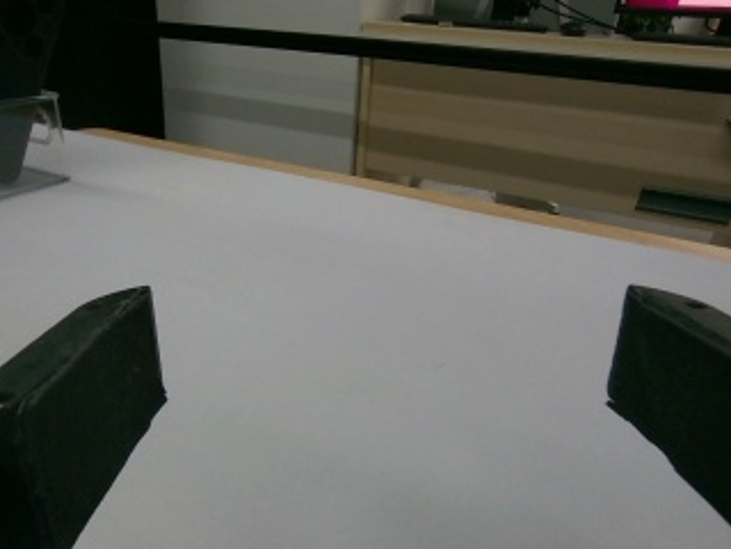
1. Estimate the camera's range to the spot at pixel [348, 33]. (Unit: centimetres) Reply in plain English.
About 140 centimeters from the camera.
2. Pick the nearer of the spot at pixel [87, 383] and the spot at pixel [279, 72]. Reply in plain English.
It's the spot at pixel [87, 383].
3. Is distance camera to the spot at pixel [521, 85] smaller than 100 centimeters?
no
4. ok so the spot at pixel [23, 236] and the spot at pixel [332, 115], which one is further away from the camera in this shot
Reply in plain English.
The more distant is the spot at pixel [332, 115].
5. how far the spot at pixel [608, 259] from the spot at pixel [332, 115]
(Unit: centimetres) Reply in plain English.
My estimate is 129 centimeters.
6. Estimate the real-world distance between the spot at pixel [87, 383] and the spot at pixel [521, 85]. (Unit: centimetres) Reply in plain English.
Roughly 143 centimeters in a straight line.
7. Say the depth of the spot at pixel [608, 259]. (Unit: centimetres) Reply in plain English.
The depth is 36 centimeters.
